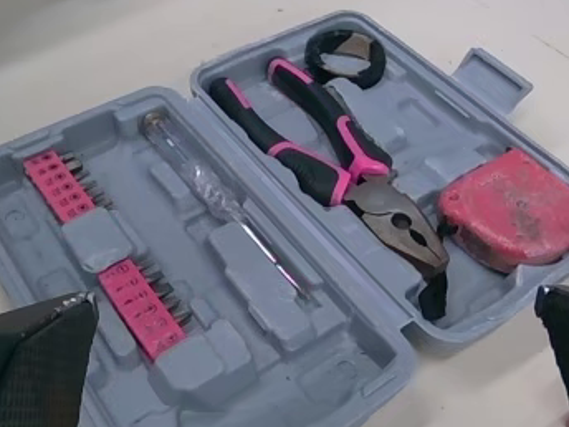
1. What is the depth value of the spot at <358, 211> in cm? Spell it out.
thirty centimetres
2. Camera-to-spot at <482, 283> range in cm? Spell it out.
twenty-nine centimetres
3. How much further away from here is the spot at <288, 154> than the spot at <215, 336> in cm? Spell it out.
seven centimetres
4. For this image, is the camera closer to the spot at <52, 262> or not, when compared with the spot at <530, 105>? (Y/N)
Y
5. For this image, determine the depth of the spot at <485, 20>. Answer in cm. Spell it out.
forty-four centimetres
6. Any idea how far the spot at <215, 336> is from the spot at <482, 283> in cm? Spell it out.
twelve centimetres
